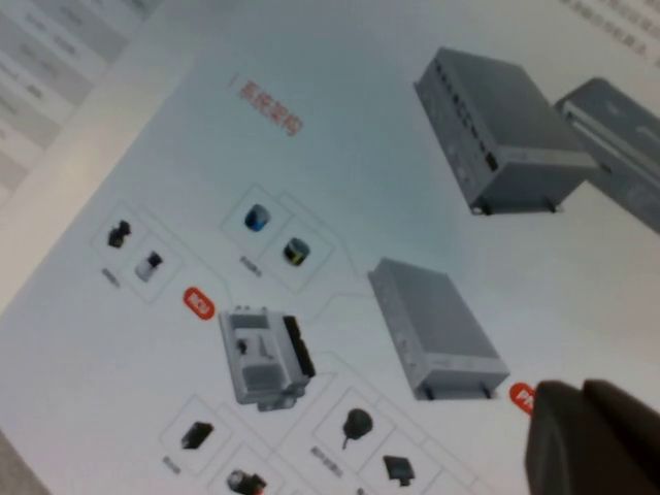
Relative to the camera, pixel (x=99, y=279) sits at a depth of 0.203 m.
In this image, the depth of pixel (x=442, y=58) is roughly 0.182 m.
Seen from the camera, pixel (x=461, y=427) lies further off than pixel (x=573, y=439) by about 0.080 m.
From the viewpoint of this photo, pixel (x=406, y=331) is 0.178 m away.
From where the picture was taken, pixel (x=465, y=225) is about 0.179 m away.
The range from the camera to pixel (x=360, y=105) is 0.190 m.
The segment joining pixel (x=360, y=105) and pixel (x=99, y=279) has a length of 0.100 m.
